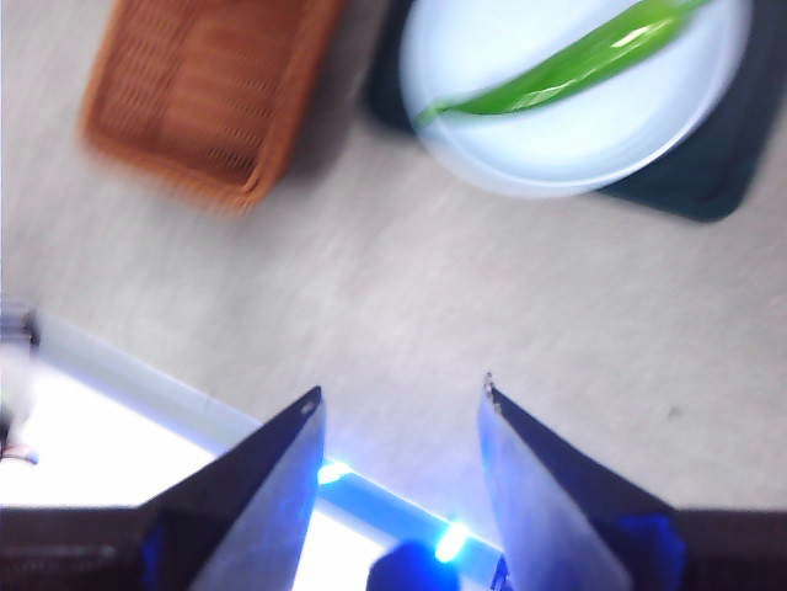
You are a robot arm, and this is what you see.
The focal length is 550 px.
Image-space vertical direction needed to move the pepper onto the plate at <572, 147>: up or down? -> down
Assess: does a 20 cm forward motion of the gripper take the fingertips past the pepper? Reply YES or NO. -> NO
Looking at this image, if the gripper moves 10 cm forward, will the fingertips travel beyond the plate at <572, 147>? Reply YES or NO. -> NO
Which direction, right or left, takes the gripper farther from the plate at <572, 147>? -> left
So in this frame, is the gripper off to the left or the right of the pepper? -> left
